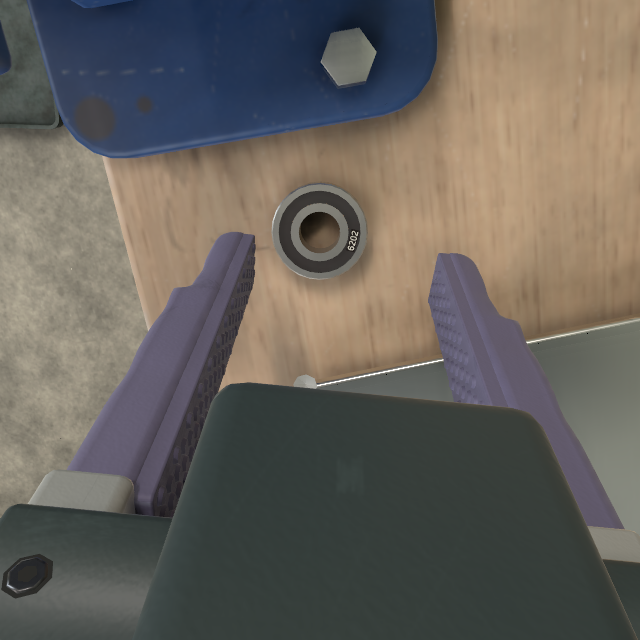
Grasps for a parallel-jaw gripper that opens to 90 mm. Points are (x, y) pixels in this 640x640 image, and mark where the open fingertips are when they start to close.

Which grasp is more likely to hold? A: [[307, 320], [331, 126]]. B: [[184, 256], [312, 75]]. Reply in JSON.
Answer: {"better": "A", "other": "misses"}

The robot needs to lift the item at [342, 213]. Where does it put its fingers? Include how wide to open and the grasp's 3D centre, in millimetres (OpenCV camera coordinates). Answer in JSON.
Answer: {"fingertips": [[243, 216], [395, 241]], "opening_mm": 58, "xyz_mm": [0, -34, 204]}

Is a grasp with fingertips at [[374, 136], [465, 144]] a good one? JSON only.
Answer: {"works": false, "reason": "misses"}

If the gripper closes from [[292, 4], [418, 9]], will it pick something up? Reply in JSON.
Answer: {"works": false, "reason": "slips"}

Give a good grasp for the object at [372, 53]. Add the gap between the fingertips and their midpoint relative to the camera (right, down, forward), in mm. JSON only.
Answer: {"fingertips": [[287, 52], [409, 68]], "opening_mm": 39, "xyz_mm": [9, -83, 174]}

